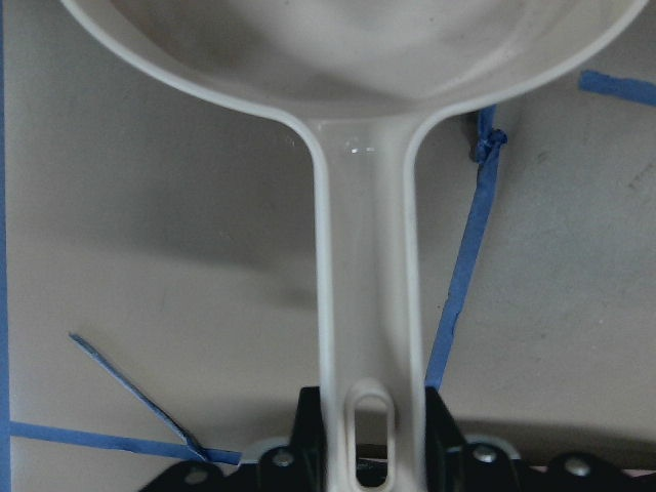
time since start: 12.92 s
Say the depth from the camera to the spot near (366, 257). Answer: 15.2 cm or so.
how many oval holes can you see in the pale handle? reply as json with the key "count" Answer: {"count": 1}
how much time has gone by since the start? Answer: it's been 12.92 s since the start.
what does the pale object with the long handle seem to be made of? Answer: smooth plastic, it seems
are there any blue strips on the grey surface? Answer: yes, there are
